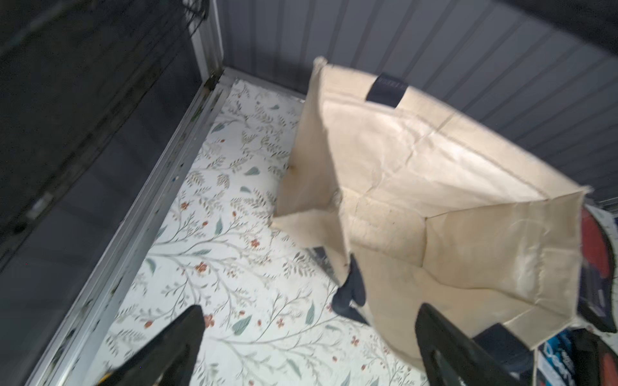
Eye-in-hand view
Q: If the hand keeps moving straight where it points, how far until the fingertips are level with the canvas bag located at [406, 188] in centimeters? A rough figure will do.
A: Approximately 28 cm.
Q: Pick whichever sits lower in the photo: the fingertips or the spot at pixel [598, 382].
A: The spot at pixel [598, 382].
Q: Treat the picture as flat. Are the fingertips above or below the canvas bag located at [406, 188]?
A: Below.
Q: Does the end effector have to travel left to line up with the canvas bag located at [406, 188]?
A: No.
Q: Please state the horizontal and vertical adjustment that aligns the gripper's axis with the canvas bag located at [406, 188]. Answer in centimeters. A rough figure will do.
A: Right 17 cm, down 8 cm.
